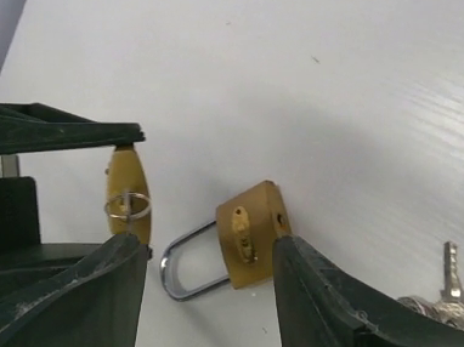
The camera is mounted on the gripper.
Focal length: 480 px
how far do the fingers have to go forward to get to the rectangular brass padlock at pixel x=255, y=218 Approx. 8.7 centimeters.
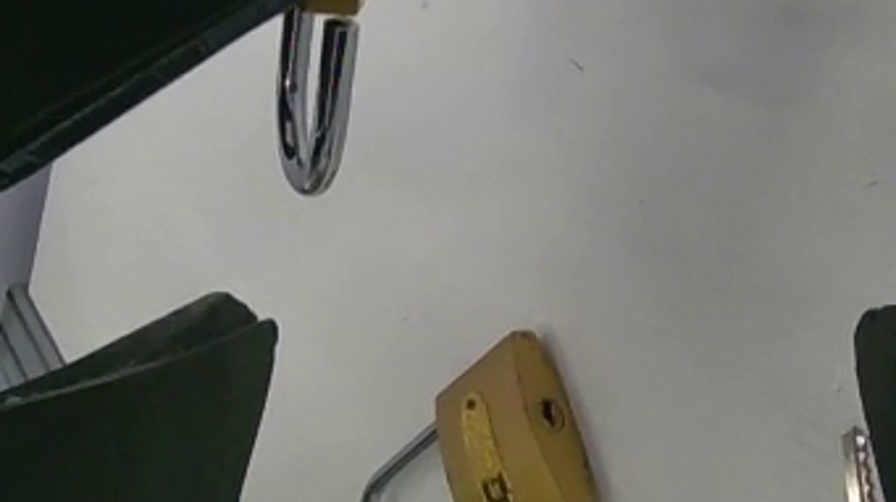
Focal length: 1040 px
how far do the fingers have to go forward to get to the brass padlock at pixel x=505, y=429 Approx. 5.7 centimeters.
